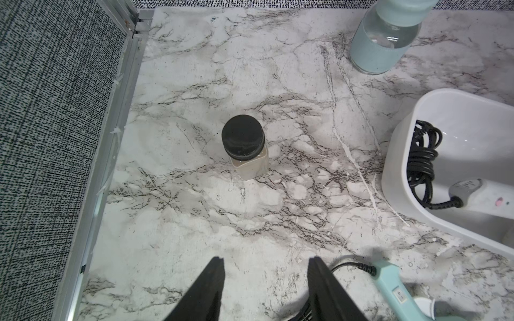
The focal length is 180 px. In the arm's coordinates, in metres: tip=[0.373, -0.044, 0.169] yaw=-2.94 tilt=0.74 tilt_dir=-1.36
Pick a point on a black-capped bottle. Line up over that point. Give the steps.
Black-capped bottle: pixel (244, 142)
Spot straight below the gripper: (263, 236)
Gap right in the image ~ -0.019 m
Gap up in the image ~ 0.089 m
Image right, in the arm's axes = (cos(yaw), sin(yaw)) = (cos(-2.94), sin(-2.94)) = (-0.980, -0.200)
Image up, in the arm's axes = (-sin(yaw), cos(yaw)) = (0.200, -0.980)
Move = gap right * image right + gap up * image up = -0.019 * (-0.980, -0.200) + 0.089 * (0.200, -0.980) = (0.036, -0.083) m
Target = tip + move = (0.373, -0.044) + (0.036, -0.083) = (0.409, -0.127) m
Distance to move = sqrt(0.036**2 + (-0.083)**2) = 0.090 m
Lined up before the move (within 0.02 m)? 0.090 >= 0.02, so no
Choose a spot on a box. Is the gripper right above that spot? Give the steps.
Box: pixel (389, 178)
Spot straight below the gripper: (263, 236)
Gap right in the image ~ 0.160 m
Gap up in the image ~ 0.067 m
Image right, in the arm's axes = (cos(yaw), sin(yaw)) = (cos(-2.94), sin(-2.94)) = (-0.980, -0.200)
Image up, in the arm's axes = (-sin(yaw), cos(yaw)) = (0.200, -0.980)
Move = gap right * image right + gap up * image up = 0.160 * (-0.980, -0.200) + 0.067 * (0.200, -0.980) = (-0.143, -0.098) m
Target = tip + move = (0.373, -0.044) + (-0.143, -0.098) = (0.230, -0.142) m
Distance to move = sqrt((-0.143)**2 + (-0.098)**2) = 0.173 m
Lined up (within 0.02 m)? 0.173 >= 0.02, so no
